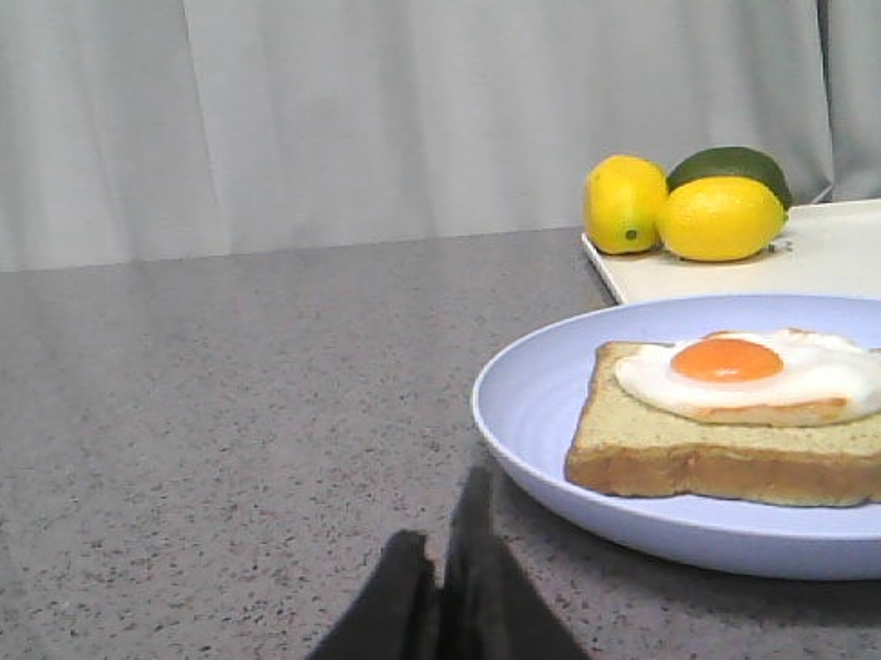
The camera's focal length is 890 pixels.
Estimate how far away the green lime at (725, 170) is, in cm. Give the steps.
Actual size ≈ 7.3 cm
Edge pixels: (679, 163), (786, 180)
Apparent size = √((786 - 679)² + (180 - 163)²) = 108 px
Depth = focal length · actual size / apparent size = 890 · 7.3 / 108 = 60.2 cm
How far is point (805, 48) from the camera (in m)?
0.718
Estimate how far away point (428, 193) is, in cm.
75.4
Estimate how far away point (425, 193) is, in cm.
75.4
